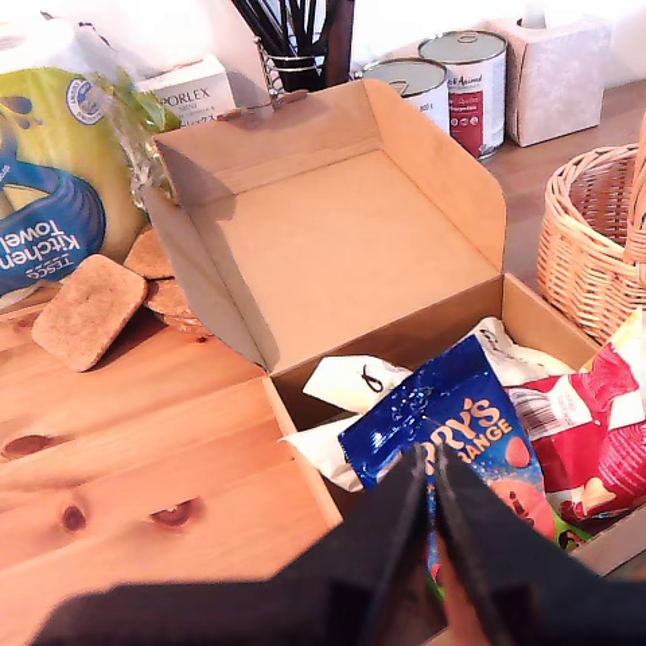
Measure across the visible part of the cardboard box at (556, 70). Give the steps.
True size ≈ 11.0 cm
Edges: (549, 28), (568, 132)
Apparent size = √((568 - 549)² + (132 - 28)²) = 106 px
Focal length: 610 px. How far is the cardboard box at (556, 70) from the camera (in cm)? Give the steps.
Distance = focal length · true size / apparent size = 610 · 11.0 / 106 = 63.3 cm
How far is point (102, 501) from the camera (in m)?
0.374
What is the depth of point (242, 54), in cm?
59.3
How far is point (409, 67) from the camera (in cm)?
60.0
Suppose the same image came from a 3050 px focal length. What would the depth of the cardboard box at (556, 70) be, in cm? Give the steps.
Distance = focal length · true size / apparent size = 3050 · 11.0 / 106 = 316.5 cm
